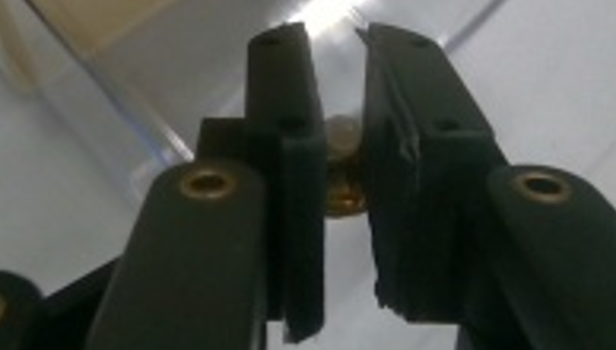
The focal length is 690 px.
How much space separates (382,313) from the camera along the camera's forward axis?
0.654ft

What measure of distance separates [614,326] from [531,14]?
0.717ft

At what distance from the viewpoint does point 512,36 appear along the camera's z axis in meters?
0.25

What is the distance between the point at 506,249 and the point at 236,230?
0.095ft

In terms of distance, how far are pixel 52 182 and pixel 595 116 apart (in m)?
0.18

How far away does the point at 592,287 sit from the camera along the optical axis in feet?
0.21

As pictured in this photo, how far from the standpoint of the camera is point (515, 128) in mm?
234

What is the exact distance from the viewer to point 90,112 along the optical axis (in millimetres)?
202

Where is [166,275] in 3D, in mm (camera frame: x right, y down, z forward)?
(-14, 9, 66)

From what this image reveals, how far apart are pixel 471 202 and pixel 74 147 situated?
0.16 m

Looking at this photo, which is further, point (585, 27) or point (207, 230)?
point (585, 27)

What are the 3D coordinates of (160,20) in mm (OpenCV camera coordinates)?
(-51, -53, 234)

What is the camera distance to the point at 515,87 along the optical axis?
24.1 cm

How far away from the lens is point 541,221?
0.07 meters

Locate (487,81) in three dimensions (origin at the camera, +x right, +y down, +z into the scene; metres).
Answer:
(0.062, -0.033, 0.241)

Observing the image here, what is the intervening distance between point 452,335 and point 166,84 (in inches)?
4.64

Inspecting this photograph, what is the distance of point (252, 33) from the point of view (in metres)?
0.24

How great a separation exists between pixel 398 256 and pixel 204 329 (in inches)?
1.46

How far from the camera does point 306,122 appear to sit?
0.291 ft
